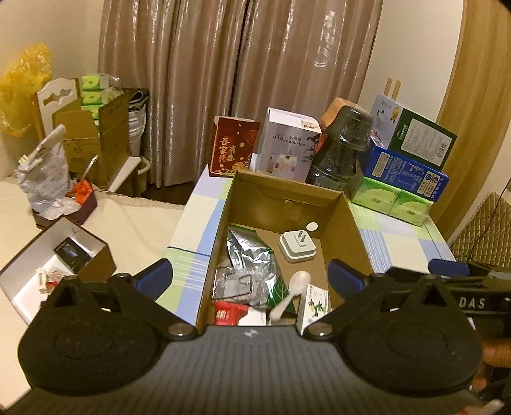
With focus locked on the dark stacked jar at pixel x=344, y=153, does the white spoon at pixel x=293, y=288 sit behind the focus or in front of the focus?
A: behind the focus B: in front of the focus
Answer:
B
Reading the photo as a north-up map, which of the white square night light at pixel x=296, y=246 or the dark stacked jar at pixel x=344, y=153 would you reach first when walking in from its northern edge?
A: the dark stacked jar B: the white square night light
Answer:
A
